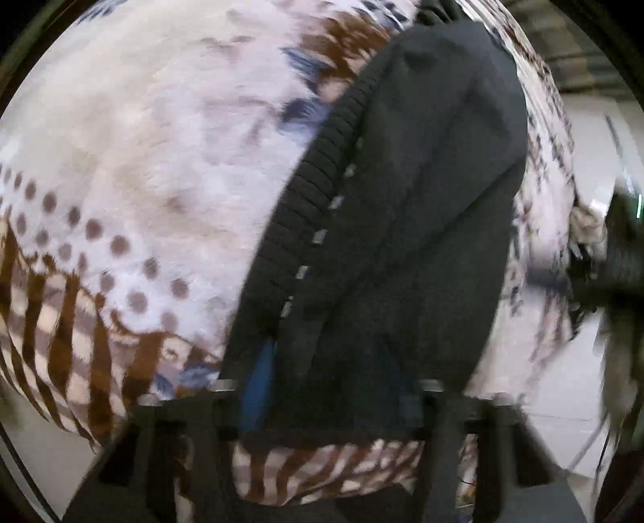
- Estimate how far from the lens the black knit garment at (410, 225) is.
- 16.2 centimetres.
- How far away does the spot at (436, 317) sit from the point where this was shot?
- 18.5 centimetres.
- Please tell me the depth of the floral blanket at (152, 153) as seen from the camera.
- 9.1 centimetres.
